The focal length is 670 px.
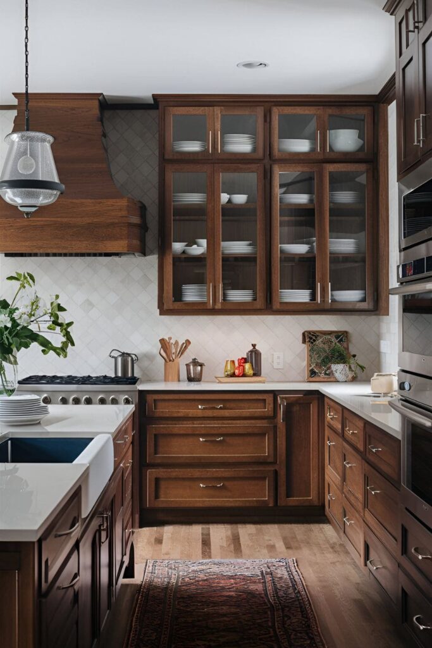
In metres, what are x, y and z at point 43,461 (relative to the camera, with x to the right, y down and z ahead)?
(-0.66, 0.53, 2.56)

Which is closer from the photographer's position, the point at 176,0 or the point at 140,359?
the point at 176,0

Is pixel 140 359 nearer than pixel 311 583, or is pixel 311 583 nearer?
pixel 311 583

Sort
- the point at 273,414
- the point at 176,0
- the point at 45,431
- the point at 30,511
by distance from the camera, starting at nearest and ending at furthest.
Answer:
the point at 30,511, the point at 45,431, the point at 176,0, the point at 273,414

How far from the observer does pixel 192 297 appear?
4602 mm

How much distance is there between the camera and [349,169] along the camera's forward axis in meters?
4.60

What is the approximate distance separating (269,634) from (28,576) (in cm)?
172

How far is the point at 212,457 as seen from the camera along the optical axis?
14.4ft

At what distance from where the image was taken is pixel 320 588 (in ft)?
10.9

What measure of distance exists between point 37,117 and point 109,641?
3359mm

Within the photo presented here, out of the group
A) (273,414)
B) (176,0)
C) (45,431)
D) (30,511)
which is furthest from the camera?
(273,414)

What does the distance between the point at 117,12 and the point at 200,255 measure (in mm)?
1730

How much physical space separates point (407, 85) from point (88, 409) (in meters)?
2.04

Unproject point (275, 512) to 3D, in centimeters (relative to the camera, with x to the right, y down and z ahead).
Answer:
(39, 125, 445)

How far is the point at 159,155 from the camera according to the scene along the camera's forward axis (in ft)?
15.0

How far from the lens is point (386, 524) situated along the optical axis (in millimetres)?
2875

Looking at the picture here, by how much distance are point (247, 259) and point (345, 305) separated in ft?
2.44

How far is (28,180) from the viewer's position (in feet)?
8.52

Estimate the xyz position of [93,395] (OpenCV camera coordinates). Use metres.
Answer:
(-0.80, 0.47, 4.39)

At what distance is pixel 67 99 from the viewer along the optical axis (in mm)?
4598

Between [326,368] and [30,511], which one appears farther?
[326,368]

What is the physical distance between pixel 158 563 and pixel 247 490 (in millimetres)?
944

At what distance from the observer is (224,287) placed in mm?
4605
